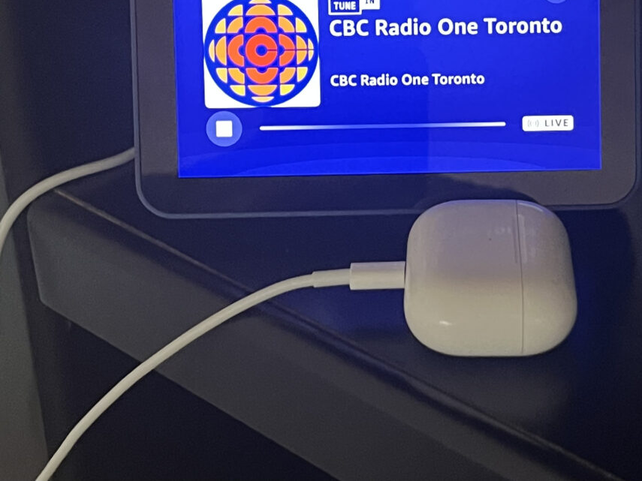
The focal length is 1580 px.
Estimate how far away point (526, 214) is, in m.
0.439
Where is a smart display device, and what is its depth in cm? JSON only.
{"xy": [384, 64], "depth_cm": 46.6}
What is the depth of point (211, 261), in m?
0.455
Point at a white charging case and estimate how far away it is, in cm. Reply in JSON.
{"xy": [489, 279], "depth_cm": 41.7}
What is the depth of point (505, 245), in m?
0.427
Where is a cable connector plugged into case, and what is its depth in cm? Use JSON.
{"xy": [377, 275], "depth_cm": 44.1}
